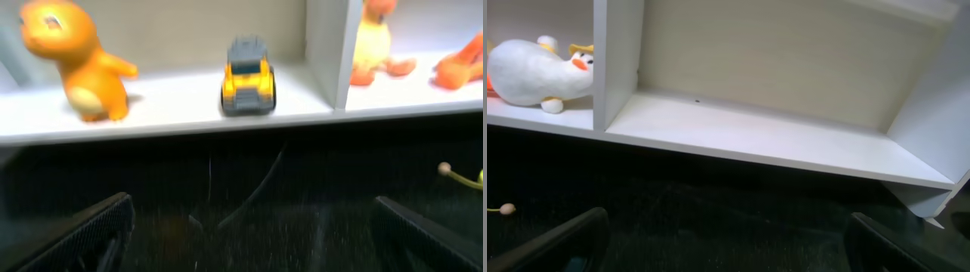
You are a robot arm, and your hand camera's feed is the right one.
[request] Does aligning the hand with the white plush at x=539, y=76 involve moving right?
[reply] no
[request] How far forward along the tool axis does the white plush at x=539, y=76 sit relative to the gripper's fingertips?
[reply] 213 mm
